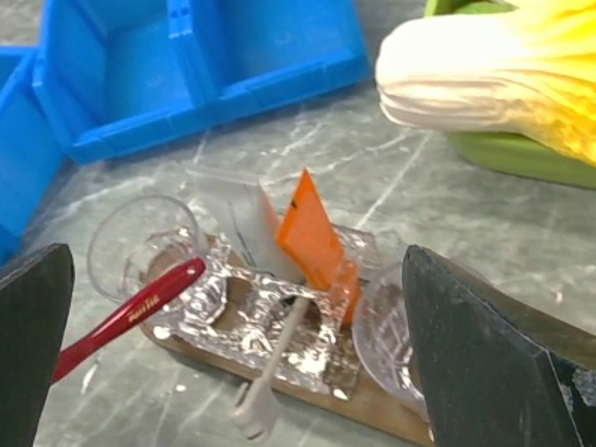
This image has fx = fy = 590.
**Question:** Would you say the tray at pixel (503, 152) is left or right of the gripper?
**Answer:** right

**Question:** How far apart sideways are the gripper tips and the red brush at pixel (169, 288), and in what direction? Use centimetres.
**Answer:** 4.2 centimetres left

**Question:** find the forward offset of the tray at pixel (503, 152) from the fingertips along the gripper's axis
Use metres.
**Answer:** 0.219 metres

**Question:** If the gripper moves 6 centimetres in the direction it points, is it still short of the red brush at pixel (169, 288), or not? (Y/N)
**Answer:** Y

